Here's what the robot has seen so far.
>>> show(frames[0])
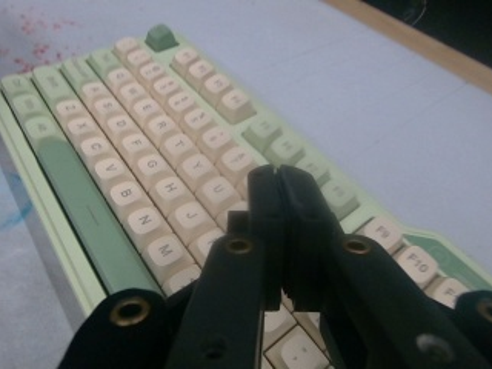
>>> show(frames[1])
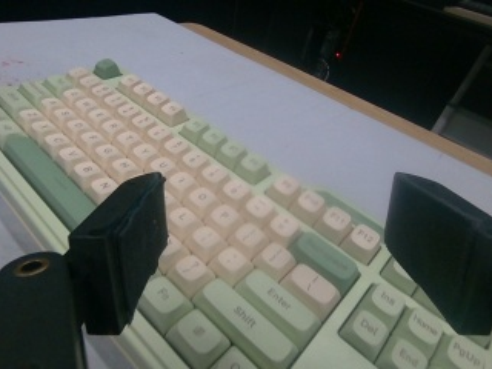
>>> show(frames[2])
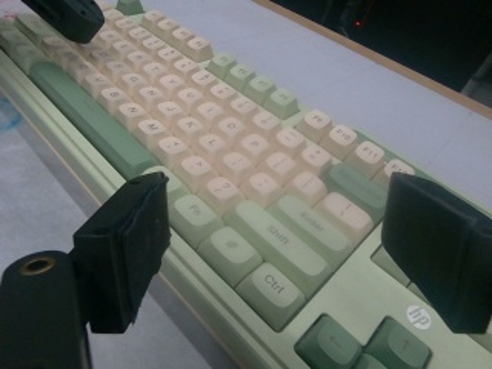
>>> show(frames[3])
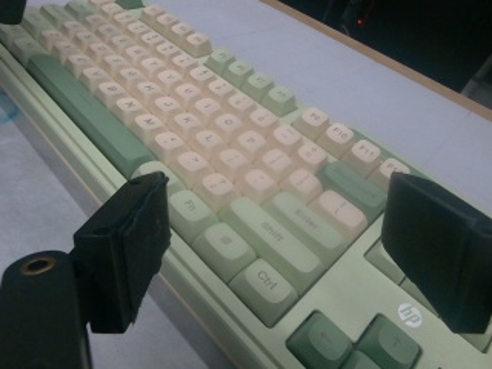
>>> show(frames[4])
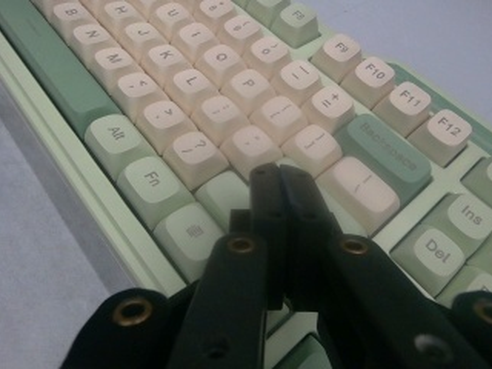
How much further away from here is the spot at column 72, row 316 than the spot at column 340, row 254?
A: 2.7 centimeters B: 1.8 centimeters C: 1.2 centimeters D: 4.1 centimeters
D
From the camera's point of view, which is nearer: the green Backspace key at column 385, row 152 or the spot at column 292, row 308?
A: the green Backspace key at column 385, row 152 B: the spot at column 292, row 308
B
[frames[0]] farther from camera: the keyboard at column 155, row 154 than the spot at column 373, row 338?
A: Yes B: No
A
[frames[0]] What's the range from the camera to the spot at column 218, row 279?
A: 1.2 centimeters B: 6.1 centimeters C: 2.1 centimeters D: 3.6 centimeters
B
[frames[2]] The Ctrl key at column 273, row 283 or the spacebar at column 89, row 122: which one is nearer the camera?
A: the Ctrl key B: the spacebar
A
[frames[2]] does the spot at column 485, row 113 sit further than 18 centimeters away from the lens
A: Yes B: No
A
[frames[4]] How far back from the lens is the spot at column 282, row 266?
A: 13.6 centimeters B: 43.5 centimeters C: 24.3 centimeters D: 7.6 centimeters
D
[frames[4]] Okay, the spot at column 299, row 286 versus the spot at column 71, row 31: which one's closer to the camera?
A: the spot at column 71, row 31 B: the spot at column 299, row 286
B
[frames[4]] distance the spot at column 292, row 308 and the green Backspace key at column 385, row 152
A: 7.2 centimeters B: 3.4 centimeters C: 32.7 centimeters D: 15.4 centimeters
A
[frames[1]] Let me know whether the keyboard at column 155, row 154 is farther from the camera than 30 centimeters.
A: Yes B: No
B
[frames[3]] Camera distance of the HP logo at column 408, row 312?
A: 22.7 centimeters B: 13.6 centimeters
B
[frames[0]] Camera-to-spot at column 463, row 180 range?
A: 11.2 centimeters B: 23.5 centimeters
B
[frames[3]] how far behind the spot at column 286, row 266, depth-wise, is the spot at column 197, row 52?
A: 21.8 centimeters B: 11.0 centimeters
B
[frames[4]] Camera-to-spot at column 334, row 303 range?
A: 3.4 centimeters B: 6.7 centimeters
B
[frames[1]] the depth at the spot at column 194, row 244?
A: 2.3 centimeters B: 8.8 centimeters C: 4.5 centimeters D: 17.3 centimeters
D
